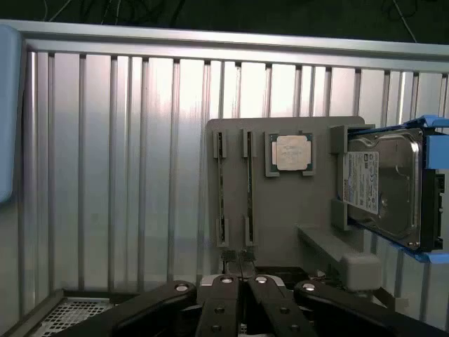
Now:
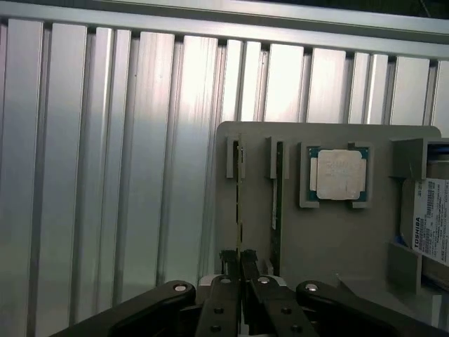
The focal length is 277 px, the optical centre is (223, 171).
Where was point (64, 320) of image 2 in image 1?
[104, 266]
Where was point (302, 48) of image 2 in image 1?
[264, 64]
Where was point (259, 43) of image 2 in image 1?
[233, 62]
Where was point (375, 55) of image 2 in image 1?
[316, 67]
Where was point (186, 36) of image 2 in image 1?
[181, 59]
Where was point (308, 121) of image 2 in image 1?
[270, 115]
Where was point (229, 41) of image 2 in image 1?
[211, 61]
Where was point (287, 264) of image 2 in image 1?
[260, 217]
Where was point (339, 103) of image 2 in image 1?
[292, 102]
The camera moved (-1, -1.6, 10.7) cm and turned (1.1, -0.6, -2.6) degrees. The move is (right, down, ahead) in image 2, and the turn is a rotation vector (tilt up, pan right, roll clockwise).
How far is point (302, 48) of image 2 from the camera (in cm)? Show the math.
Match in image 1: (264, 64)
Lens distortion: small
With the camera's turn undone = (264, 64) rotated by (-1.1, 0.6, 2.6) degrees = (271, 72)
Disparity in x = 271 - 302 = -31 px
Pixels from centre = 271 - 223 = 48 px
Depth = (focal length * move right - pixels from centre * move ahead) / disparity = (277 * (-1) - 48 * 10.7) / (-31) = (-277 - 513.6) / (-31) = -790.6 / (-31) = 25.5 cm
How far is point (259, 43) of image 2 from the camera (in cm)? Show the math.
Match in image 1: (233, 62)
Lens distortion: small
With the camera's turn undone = (233, 62) rotated by (-1.1, 0.6, 2.6) degrees = (241, 69)
Disparity in y = 69 - 43 = 26 px
Pixels from centre = 69 - 171 = -102 px
Depth = (focal length * move down - pixels from centre * move ahead) / disparity = (277 * (-1.6) - (-102) * 10.7) / 26 = (-443.2 - (-1091.4)) / 26 = 648.2 / 26 = 24.9 cm
